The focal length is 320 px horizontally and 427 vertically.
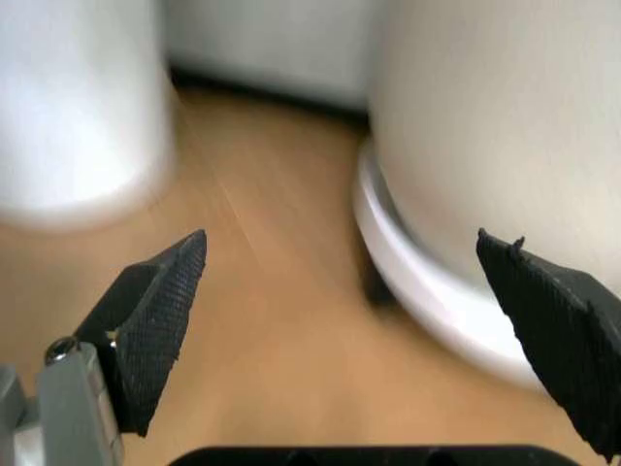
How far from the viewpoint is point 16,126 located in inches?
17.32

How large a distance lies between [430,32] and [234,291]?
34.4 cm

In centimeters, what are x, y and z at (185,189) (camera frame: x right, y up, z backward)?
(-23.1, 6.4, -59.3)

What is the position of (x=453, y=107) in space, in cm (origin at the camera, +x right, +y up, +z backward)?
(13.3, 8.7, -28.4)

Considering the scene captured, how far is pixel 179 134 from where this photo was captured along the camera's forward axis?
0.72 meters

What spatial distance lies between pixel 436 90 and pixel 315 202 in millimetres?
331

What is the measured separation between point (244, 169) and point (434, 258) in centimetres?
41.9

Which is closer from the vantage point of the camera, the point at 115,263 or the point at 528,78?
the point at 528,78

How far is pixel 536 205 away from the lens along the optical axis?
26.9cm

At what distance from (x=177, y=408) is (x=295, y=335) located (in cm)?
15.5

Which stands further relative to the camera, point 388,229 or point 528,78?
point 388,229

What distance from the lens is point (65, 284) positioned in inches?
17.31

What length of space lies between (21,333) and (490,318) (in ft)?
1.84

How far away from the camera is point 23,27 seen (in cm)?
39.4

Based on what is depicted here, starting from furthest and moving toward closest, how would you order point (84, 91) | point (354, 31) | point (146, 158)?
point (354, 31)
point (146, 158)
point (84, 91)

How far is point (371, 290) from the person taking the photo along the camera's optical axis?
47.8 centimetres

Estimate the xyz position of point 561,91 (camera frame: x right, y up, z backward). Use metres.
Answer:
(0.188, 0.079, -0.229)

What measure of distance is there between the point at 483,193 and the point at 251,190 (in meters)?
0.42

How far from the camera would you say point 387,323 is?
1.458 ft

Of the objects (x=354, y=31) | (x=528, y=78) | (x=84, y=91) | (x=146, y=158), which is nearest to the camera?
(x=528, y=78)

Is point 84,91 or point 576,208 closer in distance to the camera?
point 576,208

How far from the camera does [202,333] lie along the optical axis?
412 millimetres

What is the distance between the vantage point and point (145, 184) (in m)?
0.59
